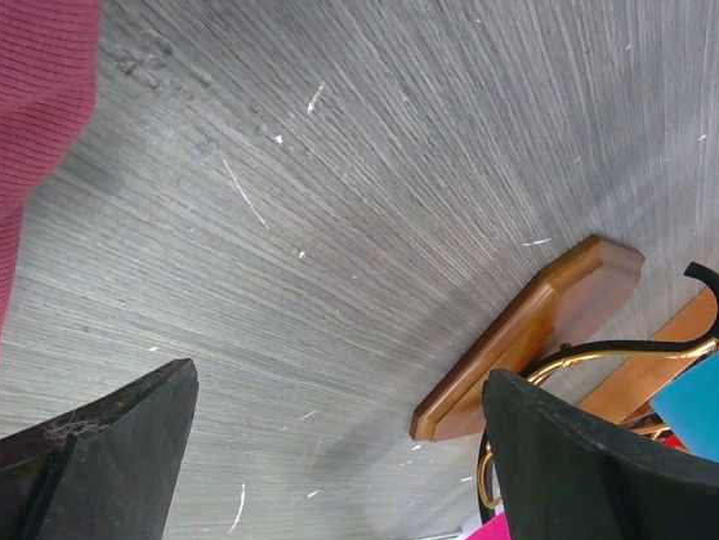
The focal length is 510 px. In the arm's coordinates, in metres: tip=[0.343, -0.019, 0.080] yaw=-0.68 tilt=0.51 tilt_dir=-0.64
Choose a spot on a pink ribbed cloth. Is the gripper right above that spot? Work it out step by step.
Pink ribbed cloth: pixel (14, 61)
Where the gripper would land: (248, 231)
Error right in the picture ~ -0.047 m
Error up in the picture ~ 0.083 m
Picture right, in the arm's axes = (cos(yaw), sin(yaw)) = (cos(-0.68), sin(-0.68)) = (0.778, -0.629)
Picture up, in the arm's axes = (-sin(yaw), cos(yaw)) = (0.629, 0.778)
Move = error right * picture right + error up * picture up = -0.047 * (0.778, -0.629) + 0.083 * (0.629, 0.778) = (0.016, 0.094) m
Target = tip + move = (0.343, -0.019) + (0.016, 0.094) = (0.359, 0.075) m
Distance to move = sqrt(0.016**2 + 0.094**2) = 0.095 m
Lined up (within 0.02 m)? 0.095 >= 0.02, so no
